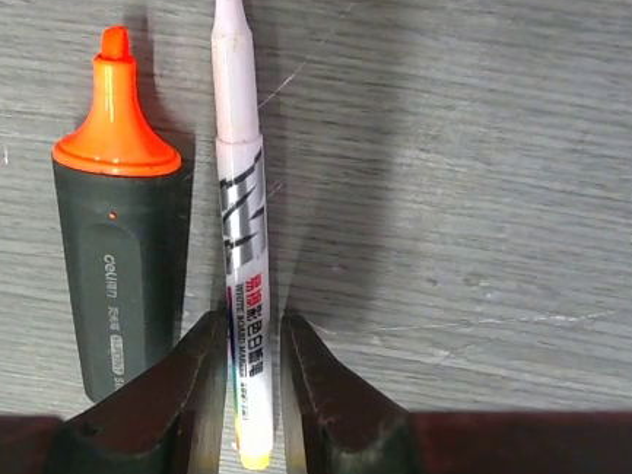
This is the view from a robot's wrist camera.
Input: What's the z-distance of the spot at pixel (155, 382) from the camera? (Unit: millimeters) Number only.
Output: 92
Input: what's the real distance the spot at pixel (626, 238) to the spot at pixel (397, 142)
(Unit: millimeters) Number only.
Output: 57
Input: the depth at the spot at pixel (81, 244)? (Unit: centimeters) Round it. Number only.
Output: 12
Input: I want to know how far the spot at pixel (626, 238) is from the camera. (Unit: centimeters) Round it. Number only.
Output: 13
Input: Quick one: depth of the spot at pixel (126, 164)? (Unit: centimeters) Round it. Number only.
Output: 11
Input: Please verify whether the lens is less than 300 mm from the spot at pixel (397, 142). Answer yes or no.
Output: yes
